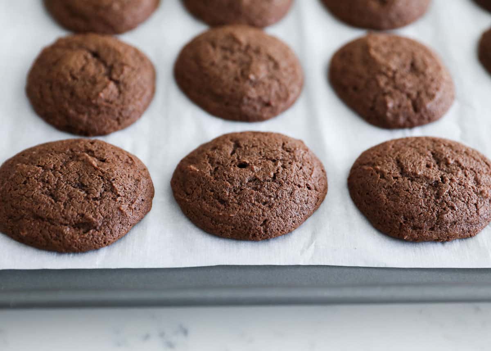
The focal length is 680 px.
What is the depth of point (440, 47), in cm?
34.5
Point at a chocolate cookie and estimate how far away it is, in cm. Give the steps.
Location: (250, 184)
Opposite edges: (172, 189), (327, 182)
Apparent size = √((327 - 172)² + (189 - 182)²) = 155 px
Actual size ≈ 6.4 cm
Depth = focal length × actual size / apparent size = 680 × 6.4 / 155 = 28.1 cm
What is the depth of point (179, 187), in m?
0.286
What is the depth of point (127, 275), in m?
0.267
